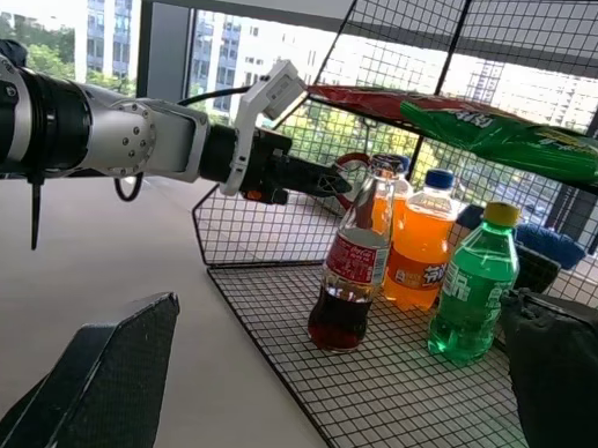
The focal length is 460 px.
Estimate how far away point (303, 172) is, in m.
0.400
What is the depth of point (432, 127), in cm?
29.6
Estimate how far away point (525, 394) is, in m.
0.088
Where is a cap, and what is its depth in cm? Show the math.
Location: (502, 215)
Opposite edges: (486, 209), (516, 219)
Span in the image = sqrt((516 - 486)^2 + (219 - 209)^2) = 32 px
Actual span: about 2.6 cm
Depth = focal length * actual span / span in the image = 460 * 2.6 / 32 = 37.4 cm
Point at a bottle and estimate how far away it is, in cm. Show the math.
Location: (485, 264)
Opposite edges: (449, 359), (507, 204)
Span in the image = sqrt((507 - 449)^2 + (359 - 204)^2) = 165 px
Actual span: about 14.4 cm
Depth = focal length * actual span / span in the image = 460 * 14.4 / 165 = 40.1 cm
